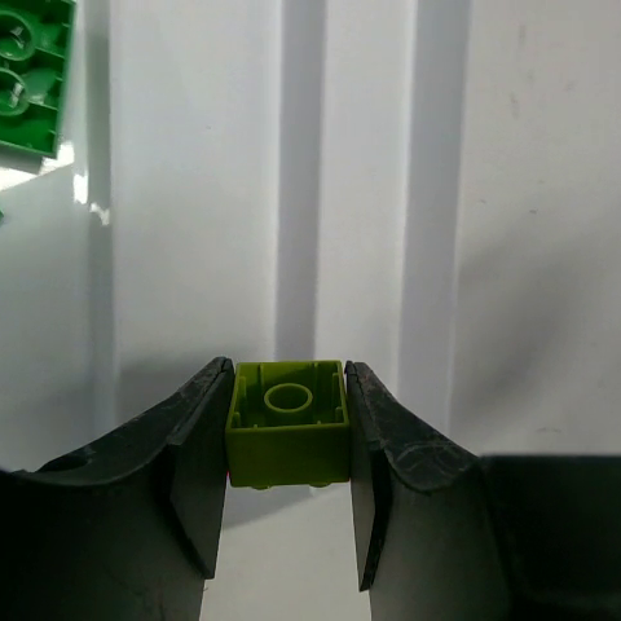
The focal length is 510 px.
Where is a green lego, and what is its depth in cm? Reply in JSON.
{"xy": [286, 432], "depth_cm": 12.8}
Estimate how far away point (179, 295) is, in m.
0.20
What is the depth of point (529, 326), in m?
0.35
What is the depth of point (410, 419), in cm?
9.7
